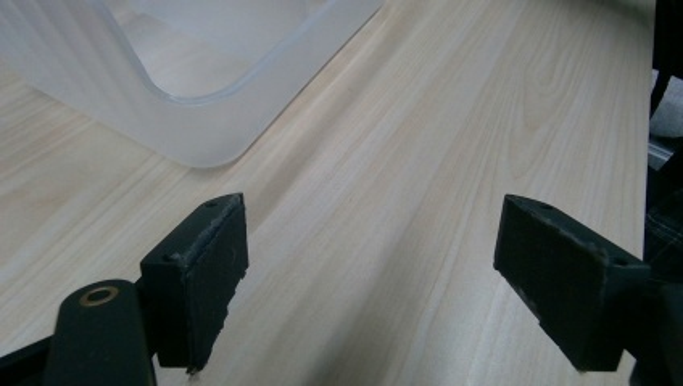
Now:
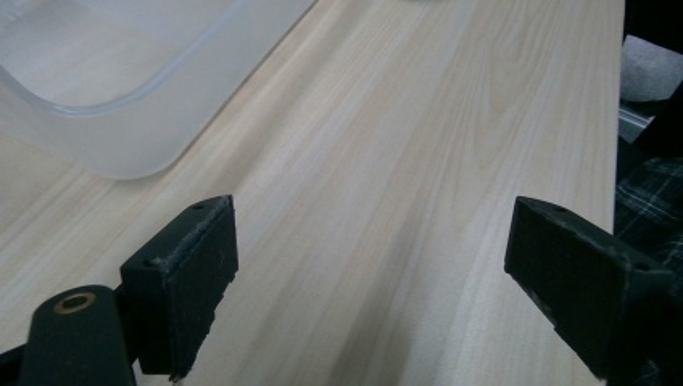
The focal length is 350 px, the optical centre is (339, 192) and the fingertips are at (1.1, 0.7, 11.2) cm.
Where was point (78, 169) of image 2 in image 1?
[158, 157]
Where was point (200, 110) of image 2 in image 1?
[267, 111]
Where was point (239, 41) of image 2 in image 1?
[304, 54]
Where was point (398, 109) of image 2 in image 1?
[438, 121]
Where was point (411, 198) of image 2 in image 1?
[450, 201]
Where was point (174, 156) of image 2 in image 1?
[241, 151]
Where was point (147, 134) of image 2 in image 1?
[227, 126]
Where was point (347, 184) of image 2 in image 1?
[391, 184]
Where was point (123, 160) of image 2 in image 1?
[203, 148]
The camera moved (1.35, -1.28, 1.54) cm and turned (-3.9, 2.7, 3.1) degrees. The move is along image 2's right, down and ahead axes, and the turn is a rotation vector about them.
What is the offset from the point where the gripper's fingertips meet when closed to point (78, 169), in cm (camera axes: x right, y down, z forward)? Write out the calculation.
Same point in image 1: (158, 157)
Lens distortion: small
Without the rotation = (158, 157) rotated by (3.9, -2.7, -3.1) degrees = (133, 142)
Shift in x = 133 - 78 = 55 px
Pixels from centre = 133 - 339 = -206 px
Depth = (focal length * move right - pixels from centre * move ahead) / shift = (350 * 1.35 - (-206) * 1.54) / 55 = (472.5 - (-317.24)) / 55 = 789.74 / 55 = 14.4 cm
Right of the camera ~ -10.9 cm
Down from the camera ~ -0.9 cm
Offset = (right, down, depth) - fingertips = (-10.9, -0.9, 14.4) - (1.1, 0.7, 11.2) = (-12.0, -1.6, 3.2) cm
Between the fingers? no
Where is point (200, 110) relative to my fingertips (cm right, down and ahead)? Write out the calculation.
Same point in image 1: (267, 111)
Lens distortion: small
Without the rotation = (267, 111) rotated by (3.9, -2.7, -3.1) degrees = (243, 89)
Shift in x = 243 - 200 = 43 px
Pixels from centre = 243 - 339 = -96 px
Depth = (focal length * move right - pixels from centre * move ahead) / shift = (350 * 1.35 - (-96) * 1.54) / 43 = (472.5 - (-147.84)) / 43 = 620.34 / 43 = 14.4 cm
Right of the camera = (x - centre x) * depth / focal length = (200 - 339) * 14.4 / 350 = -5.7 cm
Down from the camera = (y - centre y) * depth / focal length = (110 - 192) * 14.4 / 350 = -3.4 cm
Offset = (right, down, depth) - fingertips = (-5.7, -3.4, 14.4) - (1.1, 0.7, 11.2) = (-6.8, -4.1, 3.2) cm
Between the fingers? no
